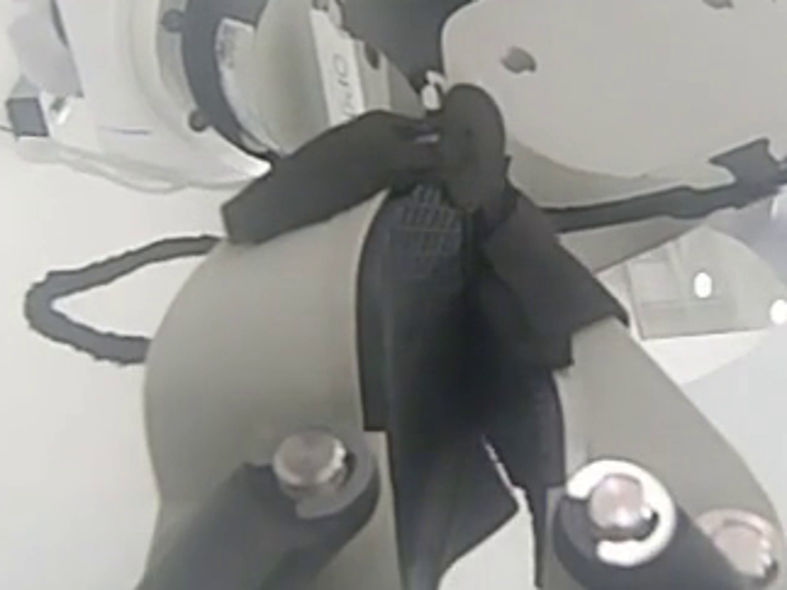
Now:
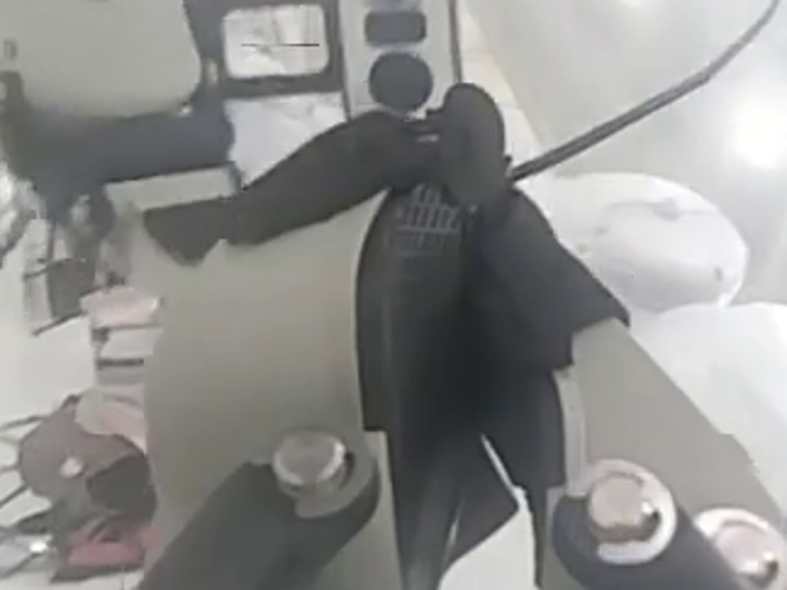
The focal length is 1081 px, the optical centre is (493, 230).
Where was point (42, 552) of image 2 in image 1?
hidden
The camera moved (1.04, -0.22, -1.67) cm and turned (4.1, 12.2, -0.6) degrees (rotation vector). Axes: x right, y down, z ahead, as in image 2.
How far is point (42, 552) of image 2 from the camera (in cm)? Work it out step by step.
Match in image 1: hidden, so can't triangulate
Depth by eye ~ 374.5 cm
